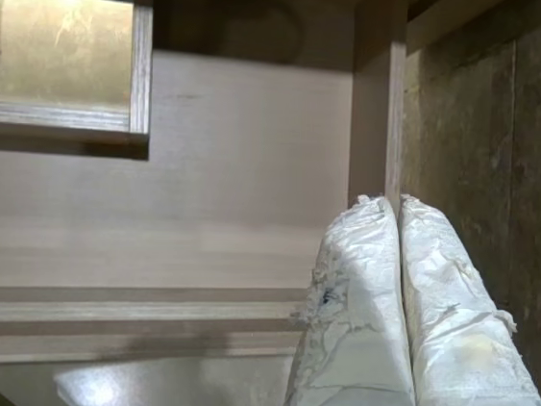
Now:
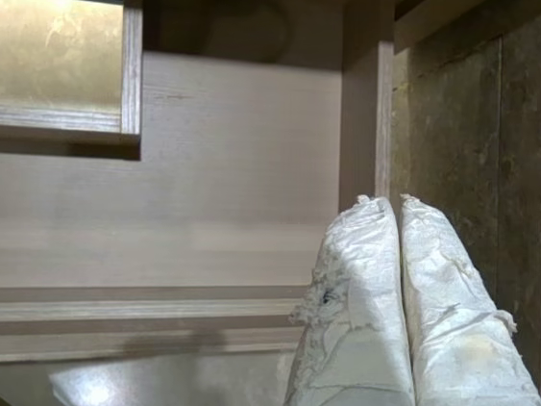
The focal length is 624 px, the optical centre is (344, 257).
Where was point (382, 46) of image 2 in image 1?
[395, 48]
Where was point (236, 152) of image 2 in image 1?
[245, 153]
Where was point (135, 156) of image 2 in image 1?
[143, 156]
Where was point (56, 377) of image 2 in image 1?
[60, 377]
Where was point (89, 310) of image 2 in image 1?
[95, 310]
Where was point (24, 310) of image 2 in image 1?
[29, 310]
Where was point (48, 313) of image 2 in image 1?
[54, 313]
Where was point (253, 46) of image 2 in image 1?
[263, 46]
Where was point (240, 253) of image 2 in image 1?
[248, 255]
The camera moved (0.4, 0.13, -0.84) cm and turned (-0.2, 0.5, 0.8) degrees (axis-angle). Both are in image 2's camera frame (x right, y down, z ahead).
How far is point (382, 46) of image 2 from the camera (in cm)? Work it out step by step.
Match in image 1: (395, 48)
Lens distortion: small
Corrected for the turn = (395, 48) rotated by (0.2, -0.5, -0.8) degrees = (387, 45)
Shift in x = 387 - 382 = 5 px, too small to triangulate
Depth by eye ≈ 68.6 cm
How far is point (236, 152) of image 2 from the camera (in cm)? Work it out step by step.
Match in image 1: (245, 153)
Lens distortion: small
Corrected for the turn = (245, 153) rotated by (0.2, -0.5, -0.8) degrees = (238, 152)
Shift in x = 238 - 236 = 2 px, too small to triangulate
Depth by eye ≈ 75.0 cm
